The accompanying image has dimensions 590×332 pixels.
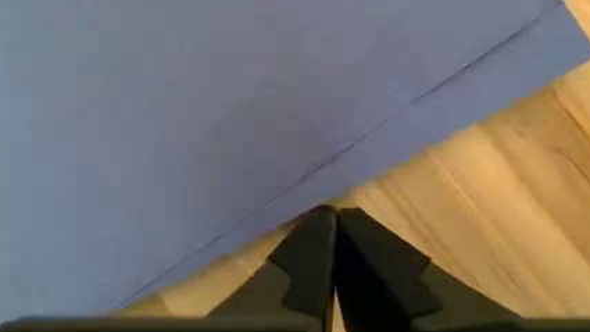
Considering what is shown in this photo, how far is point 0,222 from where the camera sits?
0.360 feet

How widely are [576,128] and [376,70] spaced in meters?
0.048

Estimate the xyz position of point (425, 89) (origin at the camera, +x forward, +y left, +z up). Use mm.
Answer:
(104, -30, 18)

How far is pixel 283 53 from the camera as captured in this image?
0.106 m

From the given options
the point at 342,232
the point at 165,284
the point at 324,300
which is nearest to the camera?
the point at 324,300

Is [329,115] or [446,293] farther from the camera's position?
[329,115]

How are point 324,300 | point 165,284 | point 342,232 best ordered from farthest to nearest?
point 165,284
point 342,232
point 324,300

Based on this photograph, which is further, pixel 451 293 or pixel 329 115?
pixel 329 115

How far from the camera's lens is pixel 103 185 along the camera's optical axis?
0.109m

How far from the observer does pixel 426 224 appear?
0.104m

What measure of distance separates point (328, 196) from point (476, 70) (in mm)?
45

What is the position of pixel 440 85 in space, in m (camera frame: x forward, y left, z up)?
(0.104, -0.034, 0.019)

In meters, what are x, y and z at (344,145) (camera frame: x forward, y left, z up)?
(0.106, -0.012, 0.005)

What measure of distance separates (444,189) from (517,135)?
21mm

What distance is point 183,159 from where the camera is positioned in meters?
0.108

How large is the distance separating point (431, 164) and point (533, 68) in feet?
0.107

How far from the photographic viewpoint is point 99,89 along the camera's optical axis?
0.109m

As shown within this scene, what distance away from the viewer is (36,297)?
10.9 centimetres

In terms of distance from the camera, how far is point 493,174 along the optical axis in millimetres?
104

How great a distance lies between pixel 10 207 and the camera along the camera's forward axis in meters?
0.110

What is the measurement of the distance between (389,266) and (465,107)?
0.165 ft

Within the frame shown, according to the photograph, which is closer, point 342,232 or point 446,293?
point 446,293
